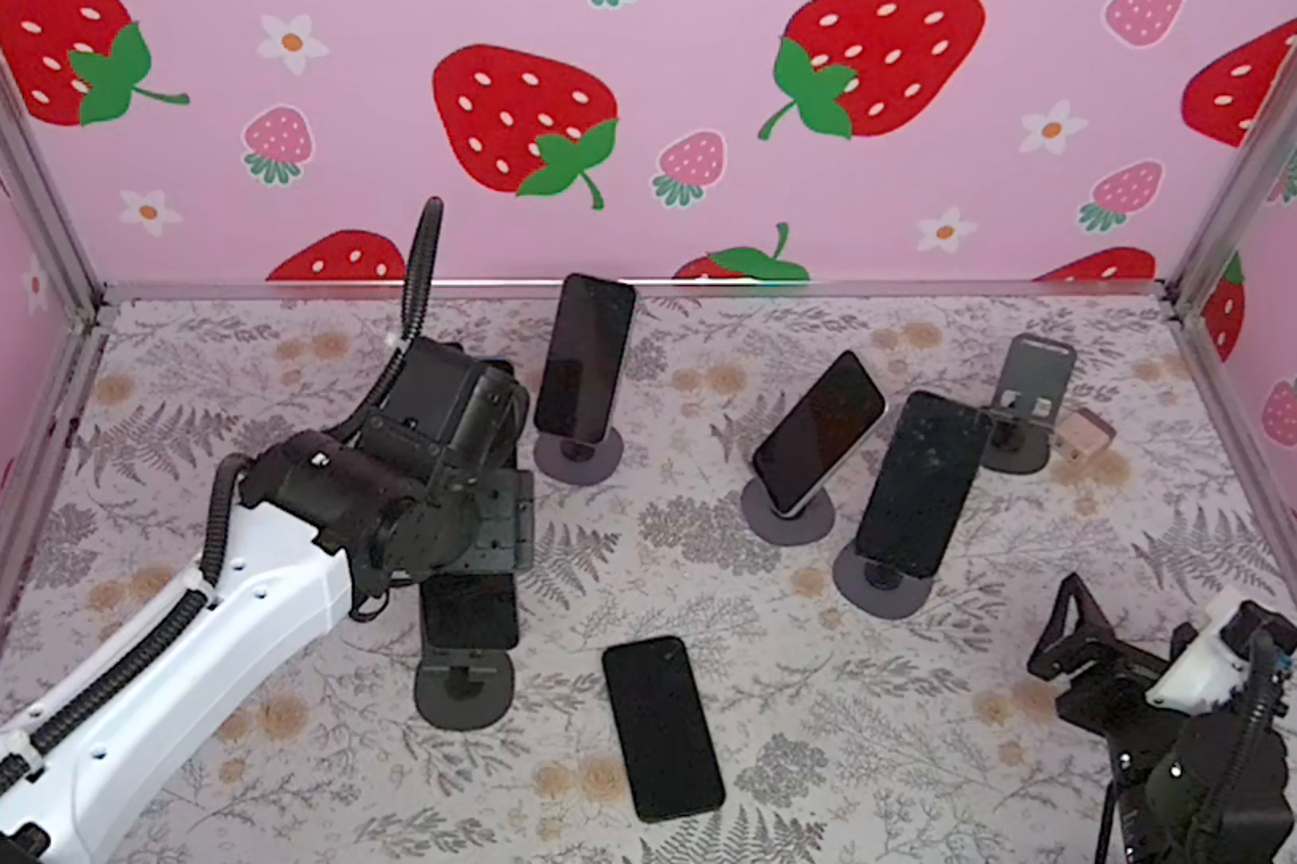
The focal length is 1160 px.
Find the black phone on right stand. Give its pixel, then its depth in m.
(925, 476), 0.938 m
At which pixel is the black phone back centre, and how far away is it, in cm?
(581, 373), 113.3 cm
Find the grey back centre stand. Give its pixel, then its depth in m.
(573, 460), 1.101 m
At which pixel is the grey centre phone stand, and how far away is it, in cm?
(782, 532), 103.9 cm
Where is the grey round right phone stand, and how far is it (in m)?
(893, 594), 1.003 m
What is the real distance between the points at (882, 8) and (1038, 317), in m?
0.384
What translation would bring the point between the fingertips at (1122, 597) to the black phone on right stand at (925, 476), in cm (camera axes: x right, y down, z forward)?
-11.3, -8.1, 10.0
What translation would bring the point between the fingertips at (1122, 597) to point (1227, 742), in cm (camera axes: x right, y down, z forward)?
-2.8, 5.0, -18.5
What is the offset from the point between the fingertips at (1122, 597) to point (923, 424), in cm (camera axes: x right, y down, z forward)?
-11.5, -12.3, 9.5
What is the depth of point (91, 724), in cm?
45.7
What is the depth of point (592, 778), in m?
0.901
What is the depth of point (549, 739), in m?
0.922
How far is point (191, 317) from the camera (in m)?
1.209
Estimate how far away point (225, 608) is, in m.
0.506
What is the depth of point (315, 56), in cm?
106.2
